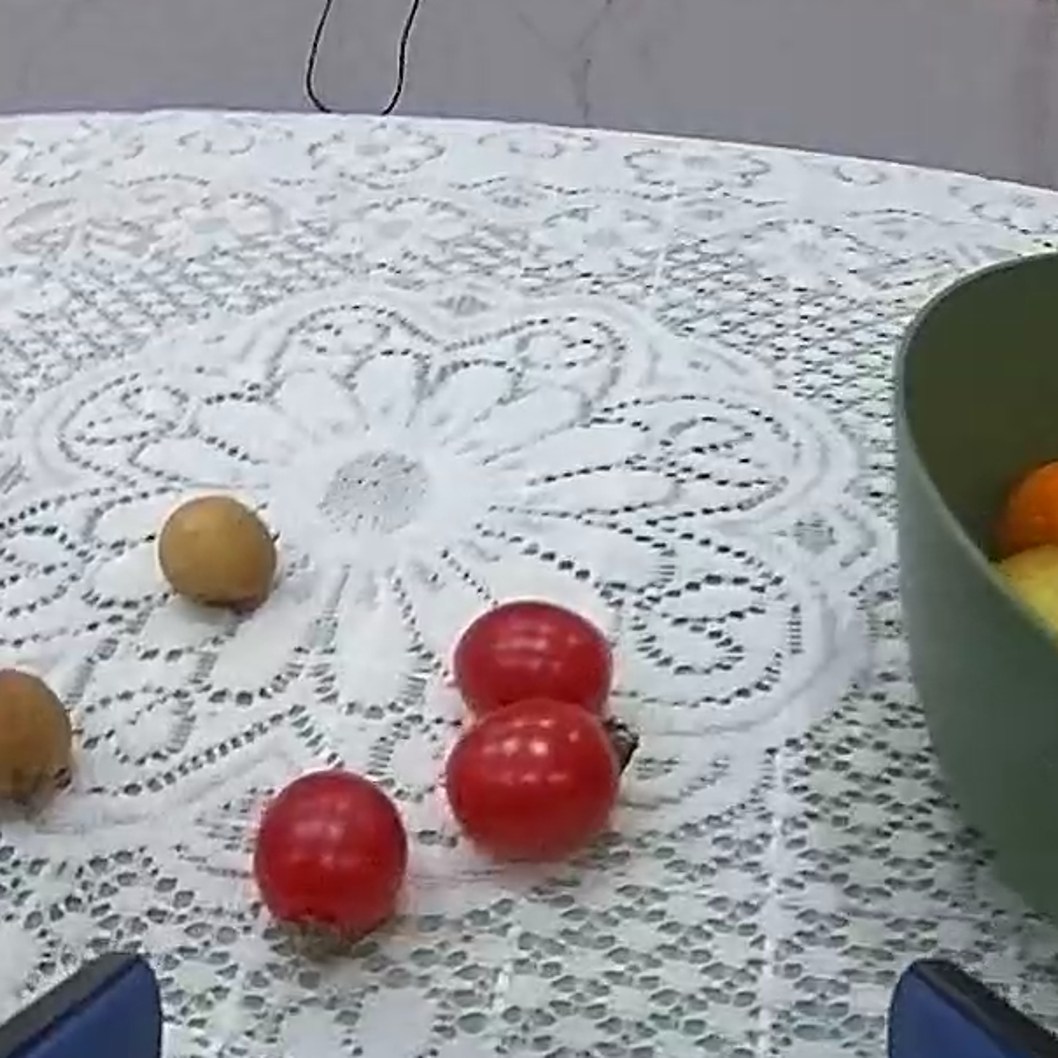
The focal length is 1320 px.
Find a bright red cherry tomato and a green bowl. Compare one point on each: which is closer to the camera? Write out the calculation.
Bright red cherry tomato: at (330, 839), depth ≈ 22.7 cm
Green bowl: at (1009, 720), depth ≈ 19.5 cm
Depths: 19.5 < 22.7
Closer to the camera: green bowl
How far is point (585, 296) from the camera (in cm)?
42.9
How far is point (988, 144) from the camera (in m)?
1.439
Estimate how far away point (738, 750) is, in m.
0.274
